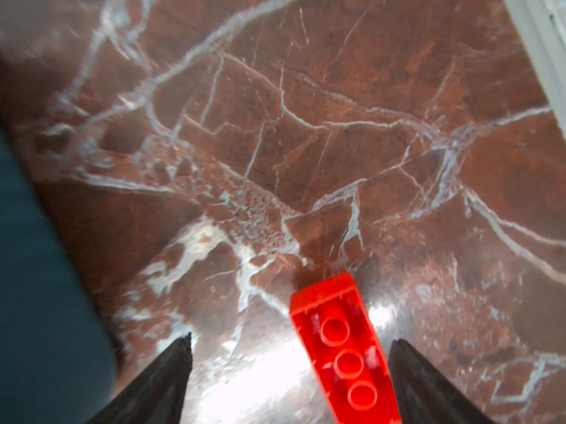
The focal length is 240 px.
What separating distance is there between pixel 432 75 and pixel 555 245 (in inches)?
3.82

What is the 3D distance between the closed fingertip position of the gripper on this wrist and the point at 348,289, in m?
0.035

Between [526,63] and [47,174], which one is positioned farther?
[47,174]

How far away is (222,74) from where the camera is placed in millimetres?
116

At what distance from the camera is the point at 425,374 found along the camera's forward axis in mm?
70

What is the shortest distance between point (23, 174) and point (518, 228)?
246mm

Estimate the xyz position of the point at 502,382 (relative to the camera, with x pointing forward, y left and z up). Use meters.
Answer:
(0.124, -0.116, -0.084)

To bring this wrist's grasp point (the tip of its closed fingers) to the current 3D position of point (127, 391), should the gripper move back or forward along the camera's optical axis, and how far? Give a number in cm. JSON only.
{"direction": "back", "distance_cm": 2.6}

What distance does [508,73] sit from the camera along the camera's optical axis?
10.6cm

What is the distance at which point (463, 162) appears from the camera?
112 mm

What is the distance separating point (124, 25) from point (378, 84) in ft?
0.406

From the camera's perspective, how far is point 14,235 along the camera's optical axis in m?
0.105

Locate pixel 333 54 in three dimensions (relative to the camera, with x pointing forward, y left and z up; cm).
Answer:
(11.1, -2.4, 6.9)

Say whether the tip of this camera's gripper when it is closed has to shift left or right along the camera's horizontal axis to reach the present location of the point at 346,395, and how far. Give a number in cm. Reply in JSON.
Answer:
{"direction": "right", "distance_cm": 3.0}

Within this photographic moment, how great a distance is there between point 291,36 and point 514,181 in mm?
123

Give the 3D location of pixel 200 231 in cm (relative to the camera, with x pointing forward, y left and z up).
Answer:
(12.6, 4.3, -0.9)

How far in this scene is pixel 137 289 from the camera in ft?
0.433

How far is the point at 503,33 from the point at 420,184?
7.0cm

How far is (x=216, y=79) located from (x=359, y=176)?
82mm

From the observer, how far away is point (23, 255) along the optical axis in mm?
105

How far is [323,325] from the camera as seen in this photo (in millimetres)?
109

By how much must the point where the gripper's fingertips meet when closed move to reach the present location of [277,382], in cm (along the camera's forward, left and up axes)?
(4.0, 0.4, -3.9)

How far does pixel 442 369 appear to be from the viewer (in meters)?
0.125
